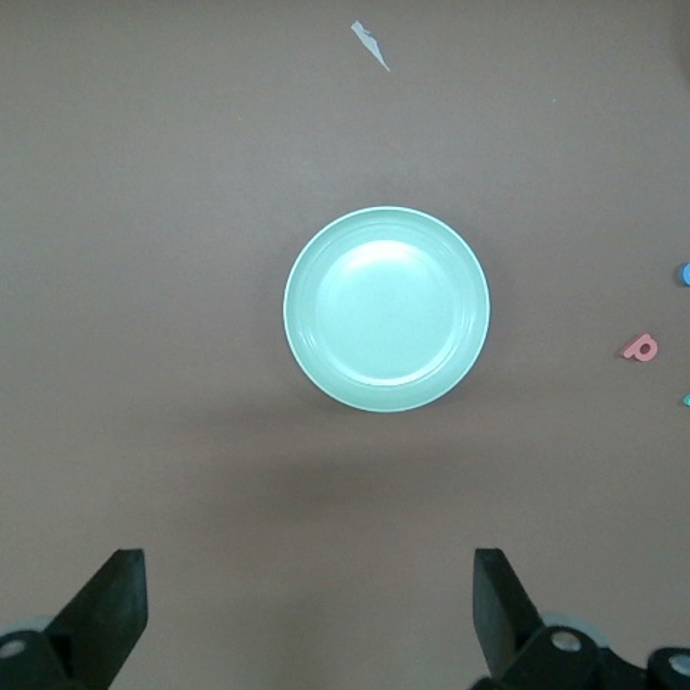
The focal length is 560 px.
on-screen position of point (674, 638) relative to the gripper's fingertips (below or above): below
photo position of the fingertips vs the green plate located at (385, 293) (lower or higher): lower
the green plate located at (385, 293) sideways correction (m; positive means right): 0.048
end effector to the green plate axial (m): 0.395
